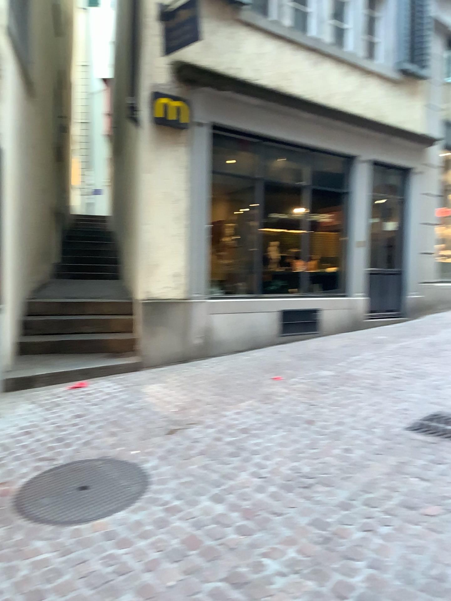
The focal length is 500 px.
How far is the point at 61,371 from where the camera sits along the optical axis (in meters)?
4.87

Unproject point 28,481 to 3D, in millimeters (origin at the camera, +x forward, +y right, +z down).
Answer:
(2842, -1115, 1064)

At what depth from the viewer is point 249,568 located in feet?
6.71

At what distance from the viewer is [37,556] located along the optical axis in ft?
7.13

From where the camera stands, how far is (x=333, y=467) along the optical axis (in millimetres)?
2891

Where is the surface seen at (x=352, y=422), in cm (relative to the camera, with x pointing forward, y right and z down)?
(357, 91, 92)

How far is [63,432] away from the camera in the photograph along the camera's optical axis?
354cm

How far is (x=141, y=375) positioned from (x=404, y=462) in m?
2.73

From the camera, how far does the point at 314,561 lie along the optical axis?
6.74 ft

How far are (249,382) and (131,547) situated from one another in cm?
249

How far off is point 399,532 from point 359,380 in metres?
2.42

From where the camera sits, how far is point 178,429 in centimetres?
354

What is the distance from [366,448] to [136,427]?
1.59 meters

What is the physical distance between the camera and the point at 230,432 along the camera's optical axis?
3.47m

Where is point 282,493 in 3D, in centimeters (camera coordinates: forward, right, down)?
(262, 30, 104)

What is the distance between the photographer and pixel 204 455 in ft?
10.2

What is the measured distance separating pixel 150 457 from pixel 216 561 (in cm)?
110
